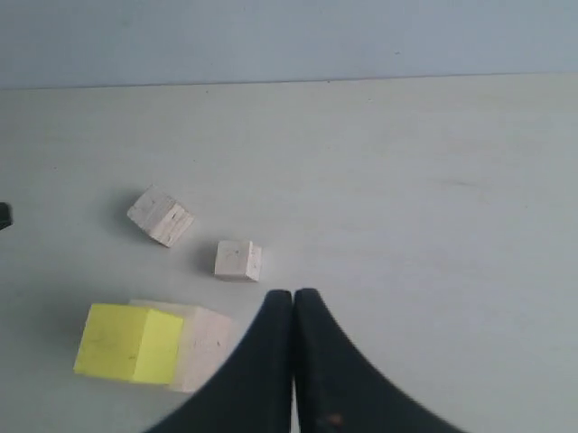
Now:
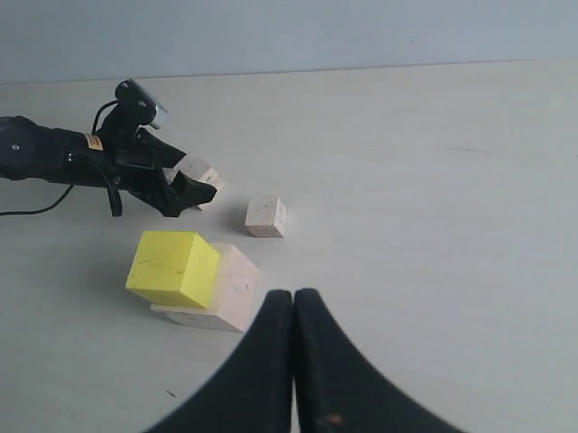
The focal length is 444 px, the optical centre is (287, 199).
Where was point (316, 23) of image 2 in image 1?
[288, 36]
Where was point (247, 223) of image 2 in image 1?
[216, 271]
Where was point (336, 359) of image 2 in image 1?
on the gripper
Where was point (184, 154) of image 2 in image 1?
[146, 189]
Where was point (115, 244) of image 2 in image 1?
[78, 284]
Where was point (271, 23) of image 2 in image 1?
[237, 34]
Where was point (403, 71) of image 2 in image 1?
[387, 85]
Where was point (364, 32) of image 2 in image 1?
[342, 44]
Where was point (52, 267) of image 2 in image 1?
[14, 309]
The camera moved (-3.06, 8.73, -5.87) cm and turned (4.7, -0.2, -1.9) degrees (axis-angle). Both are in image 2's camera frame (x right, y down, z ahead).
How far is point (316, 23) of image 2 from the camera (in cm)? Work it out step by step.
Same point in image 1: (288, 36)
Lens distortion: small
Corrected for the turn = (288, 36) rotated by (-4.7, 0.2, 1.9) degrees = (294, 76)
Shift in y = 76 - 23 = 53 px
Pixels from centre = 76 - 199 = -123 px
Depth = (focal length * move down - pixels from centre * move ahead) / shift = (444 * 8.73 - (-123) * (-5.87)) / 53 = (3876.12 - 722.01) / 53 = 3154.11 / 53 = 59.5 cm
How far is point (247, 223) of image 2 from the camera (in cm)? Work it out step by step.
Same point in image 1: (216, 271)
Lens distortion: small
Corrected for the turn = (216, 271) rotated by (-4.7, 0.2, 1.9) degrees = (213, 306)
Shift in y = 306 - 223 = 83 px
Pixels from centre = 306 - 199 = 107 px
Depth = (focal length * move down - pixels from centre * move ahead) / shift = (444 * 8.73 - 107 * (-5.87)) / 83 = (3876.12 - (-628.09)) / 83 = 4504.21 / 83 = 54.3 cm
